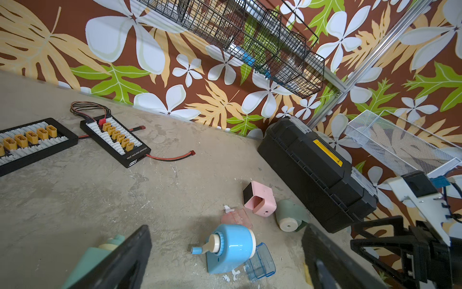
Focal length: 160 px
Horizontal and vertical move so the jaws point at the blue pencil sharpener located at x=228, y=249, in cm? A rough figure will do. 0 to the left, 18 down
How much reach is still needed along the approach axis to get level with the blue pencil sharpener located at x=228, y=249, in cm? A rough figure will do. 10
